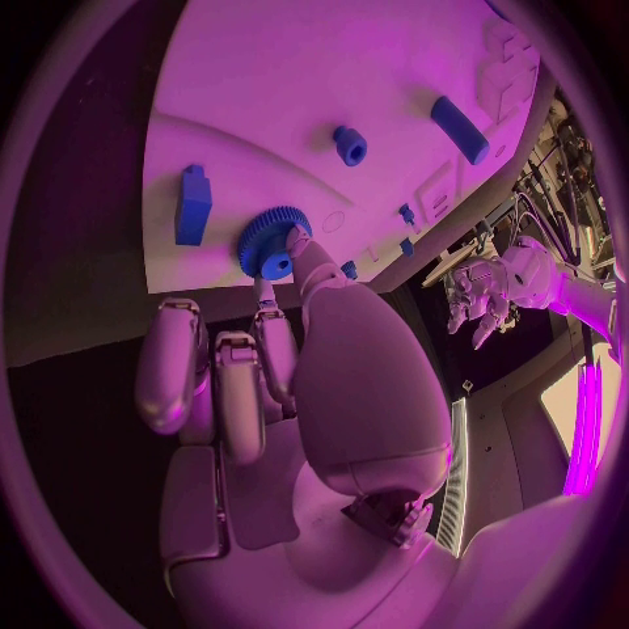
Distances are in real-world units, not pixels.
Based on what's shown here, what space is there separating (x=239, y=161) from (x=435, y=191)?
0.208 metres

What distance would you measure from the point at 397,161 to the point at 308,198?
0.069 meters

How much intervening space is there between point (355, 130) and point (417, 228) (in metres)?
0.201

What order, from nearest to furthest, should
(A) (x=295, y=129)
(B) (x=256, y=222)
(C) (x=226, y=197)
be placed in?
(A) (x=295, y=129) < (C) (x=226, y=197) < (B) (x=256, y=222)

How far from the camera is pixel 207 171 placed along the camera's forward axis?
0.218 ft

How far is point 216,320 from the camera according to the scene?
211 mm

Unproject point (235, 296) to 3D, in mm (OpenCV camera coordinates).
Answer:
(-82, -16, 185)

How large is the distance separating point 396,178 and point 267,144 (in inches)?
4.13

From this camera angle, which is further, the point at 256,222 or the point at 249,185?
the point at 256,222

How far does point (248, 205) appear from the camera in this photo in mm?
97

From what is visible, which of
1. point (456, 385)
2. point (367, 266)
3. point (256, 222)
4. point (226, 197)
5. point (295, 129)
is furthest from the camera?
point (456, 385)

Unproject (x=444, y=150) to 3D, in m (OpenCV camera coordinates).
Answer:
(0.130, -0.127, 0.112)

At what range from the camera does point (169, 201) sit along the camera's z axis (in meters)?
0.067

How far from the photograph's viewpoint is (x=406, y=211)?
0.174 meters

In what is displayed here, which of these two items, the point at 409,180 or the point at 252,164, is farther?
the point at 409,180

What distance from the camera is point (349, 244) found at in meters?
0.199

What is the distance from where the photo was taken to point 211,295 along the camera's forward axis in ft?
0.522

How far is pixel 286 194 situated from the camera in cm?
10.4

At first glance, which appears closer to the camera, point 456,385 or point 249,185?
point 249,185

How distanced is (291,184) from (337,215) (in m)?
0.060

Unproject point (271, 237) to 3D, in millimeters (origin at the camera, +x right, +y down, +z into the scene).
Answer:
(-27, -43, 119)

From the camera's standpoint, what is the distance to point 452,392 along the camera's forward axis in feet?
7.398

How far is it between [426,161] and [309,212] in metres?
0.123
